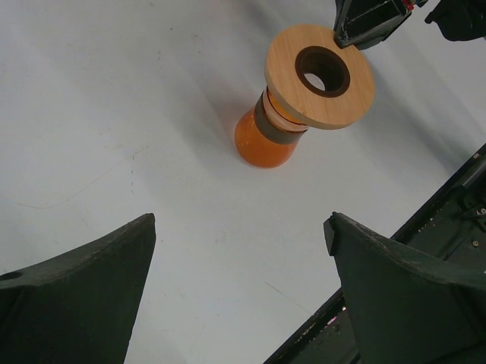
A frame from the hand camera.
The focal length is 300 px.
Operator: Test item: indicate whether the flat round wooden disc at (292, 57) is located left or right of the gripper.
Robot: right
Operator: Still short of the flat round wooden disc at (292, 57) after the jaws advance 10 cm straight ahead? Yes or no?
Robot: yes
